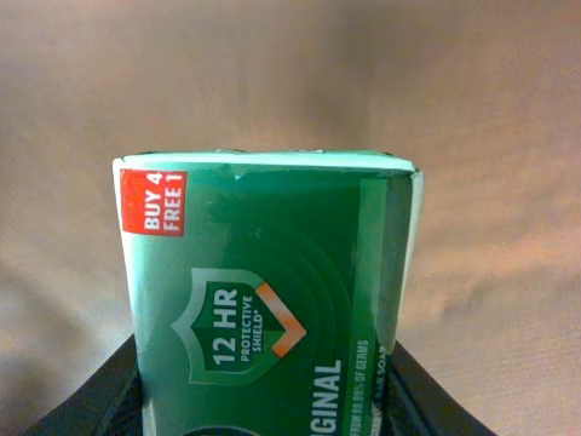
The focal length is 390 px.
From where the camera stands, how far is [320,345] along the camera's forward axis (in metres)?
0.068

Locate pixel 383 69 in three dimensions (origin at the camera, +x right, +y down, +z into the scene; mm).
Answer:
(59, -94, 252)

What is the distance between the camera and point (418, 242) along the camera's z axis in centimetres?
25.1

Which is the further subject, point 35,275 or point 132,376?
point 35,275

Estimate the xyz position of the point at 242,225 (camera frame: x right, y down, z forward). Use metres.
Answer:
(-0.008, 0.001, 0.065)

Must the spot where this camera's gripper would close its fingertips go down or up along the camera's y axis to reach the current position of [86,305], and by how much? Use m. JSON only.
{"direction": "down", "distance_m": 0.022}

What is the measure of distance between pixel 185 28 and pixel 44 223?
156 mm

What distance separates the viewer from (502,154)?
0.254m

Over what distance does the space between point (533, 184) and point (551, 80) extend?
67 millimetres

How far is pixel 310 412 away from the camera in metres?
0.069

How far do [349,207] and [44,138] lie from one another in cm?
25.2

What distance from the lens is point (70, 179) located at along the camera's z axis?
244 mm

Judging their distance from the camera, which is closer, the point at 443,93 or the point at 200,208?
the point at 200,208

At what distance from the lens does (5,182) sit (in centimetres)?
24.3

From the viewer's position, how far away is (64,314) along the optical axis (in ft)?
0.794

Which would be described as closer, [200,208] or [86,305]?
[200,208]

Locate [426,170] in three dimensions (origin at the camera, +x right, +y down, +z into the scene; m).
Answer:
(0.085, -0.030, 0.252)

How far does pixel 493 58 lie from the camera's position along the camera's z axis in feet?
0.836

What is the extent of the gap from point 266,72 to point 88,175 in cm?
13.2

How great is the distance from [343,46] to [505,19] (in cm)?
10.4

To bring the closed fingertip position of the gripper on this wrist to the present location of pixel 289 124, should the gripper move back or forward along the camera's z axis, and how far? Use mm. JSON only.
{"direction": "forward", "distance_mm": 155}

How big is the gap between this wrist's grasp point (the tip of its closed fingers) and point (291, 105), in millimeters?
188

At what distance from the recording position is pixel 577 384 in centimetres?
25.2

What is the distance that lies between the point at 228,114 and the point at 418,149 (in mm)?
122

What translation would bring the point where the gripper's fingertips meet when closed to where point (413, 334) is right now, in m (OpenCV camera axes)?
(0.082, 0.038, 0.154)
